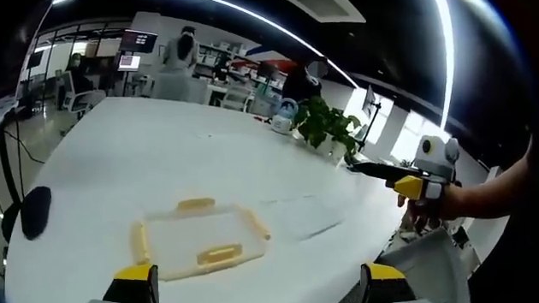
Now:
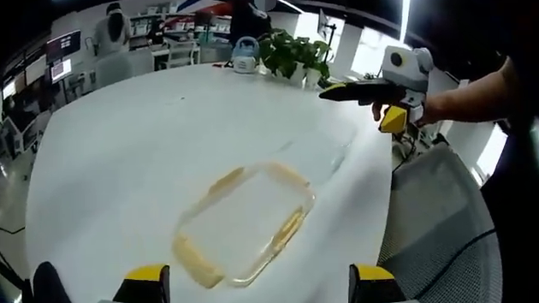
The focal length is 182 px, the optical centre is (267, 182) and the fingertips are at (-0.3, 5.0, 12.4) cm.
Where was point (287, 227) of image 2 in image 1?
[215, 254]
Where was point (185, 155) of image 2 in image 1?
[183, 177]
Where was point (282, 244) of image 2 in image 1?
[211, 268]
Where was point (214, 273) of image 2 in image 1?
[145, 255]
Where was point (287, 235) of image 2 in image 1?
[217, 262]
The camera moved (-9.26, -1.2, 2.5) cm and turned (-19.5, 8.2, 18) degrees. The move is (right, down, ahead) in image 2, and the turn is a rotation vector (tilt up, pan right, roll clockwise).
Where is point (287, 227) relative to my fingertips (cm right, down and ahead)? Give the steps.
Match in image 1: (215, 254)
Lens distortion: small
Corrected for the turn = (215, 254) rotated by (19.5, -8.2, -18) degrees = (206, 207)
Parallax in x = 206 - 287 = -81 px
Pixels from centre = 206 - 267 = -61 px
Depth = (focal length * move right - pixels from centre * move ahead) / parallax = (182 * (-9.26) - (-61) * 2.5) / (-81) = (-1685.32 - (-152.5)) / (-81) = -1532.82 / (-81) = 18.9 cm
Right of the camera = (x - centre x) * depth / focal length = (287 - 267) * 18.9 / 182 = 2.1 cm
Down from the camera = (y - centre y) * depth / focal length = (227 - 182) * 18.9 / 182 = 4.7 cm
Offset = (right, down, depth) - fingertips = (2.1, 4.7, 18.9) - (-0.3, 5.0, 12.4) = (2.4, -0.3, 6.5) cm
If I closed now, would that point be between the fingertips? no
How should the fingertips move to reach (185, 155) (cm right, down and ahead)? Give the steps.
Match in image 1: (183, 177)
Lens distortion: small
Corrected for the turn = (183, 177) rotated by (19.5, -8.2, -18) degrees = (137, 145)
Parallax in x = 137 - 185 = -48 px
Pixels from centre = 137 - 267 = -130 px
Depth = (focal length * move right - pixels from centre * move ahead) / parallax = (182 * (-9.26) - (-130) * 2.5) / (-48) = (-1685.32 - (-325)) / (-48) = -1360.32 / (-48) = 28.3 cm
Right of the camera ≈ -13.9 cm
Down from the camera ≈ -4.6 cm
Offset = (right, down, depth) - fingertips = (-13.9, -4.6, 28.3) - (-0.3, 5.0, 12.4) = (-13.6, -9.6, 15.9) cm
If I closed now, would that point be between the fingertips? no
